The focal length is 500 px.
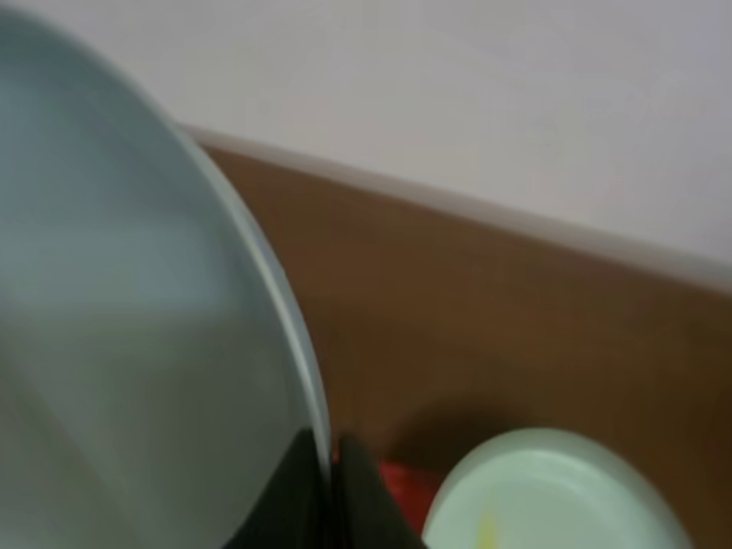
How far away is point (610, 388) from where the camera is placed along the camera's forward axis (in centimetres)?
41.7

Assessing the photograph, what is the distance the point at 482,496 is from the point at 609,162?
32.8cm

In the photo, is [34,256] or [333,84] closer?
[34,256]

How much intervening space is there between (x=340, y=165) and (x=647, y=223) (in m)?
0.328

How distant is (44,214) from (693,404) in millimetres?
487

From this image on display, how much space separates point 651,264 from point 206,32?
47.0 cm

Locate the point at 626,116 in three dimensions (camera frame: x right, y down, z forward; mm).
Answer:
(219, -134, 435)

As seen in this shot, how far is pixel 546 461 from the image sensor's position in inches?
13.45

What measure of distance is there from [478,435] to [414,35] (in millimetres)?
303

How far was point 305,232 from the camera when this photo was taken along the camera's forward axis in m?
0.419

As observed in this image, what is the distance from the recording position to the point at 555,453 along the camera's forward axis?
34.3 centimetres

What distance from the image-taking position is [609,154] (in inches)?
18.45

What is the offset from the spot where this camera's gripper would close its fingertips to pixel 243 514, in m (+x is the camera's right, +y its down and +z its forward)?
(-0.021, 0.022, 0.019)

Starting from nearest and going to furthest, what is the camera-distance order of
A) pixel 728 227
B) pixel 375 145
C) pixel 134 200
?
pixel 134 200, pixel 375 145, pixel 728 227

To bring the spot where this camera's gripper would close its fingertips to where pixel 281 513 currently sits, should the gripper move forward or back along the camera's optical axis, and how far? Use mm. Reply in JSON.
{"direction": "back", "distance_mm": 33}

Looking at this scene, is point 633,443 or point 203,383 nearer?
point 203,383

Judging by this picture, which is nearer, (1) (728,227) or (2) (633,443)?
(2) (633,443)

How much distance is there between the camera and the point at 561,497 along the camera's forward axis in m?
0.339

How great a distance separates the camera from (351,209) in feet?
1.469

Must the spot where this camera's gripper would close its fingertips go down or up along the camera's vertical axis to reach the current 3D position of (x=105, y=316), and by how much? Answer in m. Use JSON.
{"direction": "up", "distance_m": 0.025}

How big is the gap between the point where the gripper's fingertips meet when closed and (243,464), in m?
0.027

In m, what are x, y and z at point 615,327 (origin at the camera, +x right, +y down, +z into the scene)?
(0.220, 0.047, 0.455)

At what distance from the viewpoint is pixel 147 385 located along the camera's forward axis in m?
0.111

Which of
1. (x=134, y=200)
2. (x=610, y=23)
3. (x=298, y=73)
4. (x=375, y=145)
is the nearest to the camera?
(x=134, y=200)

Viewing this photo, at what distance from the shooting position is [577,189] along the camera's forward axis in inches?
20.03

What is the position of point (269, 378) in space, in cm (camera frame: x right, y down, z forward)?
(-2.1, 2.2, 10.4)

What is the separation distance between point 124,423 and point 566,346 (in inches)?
15.19
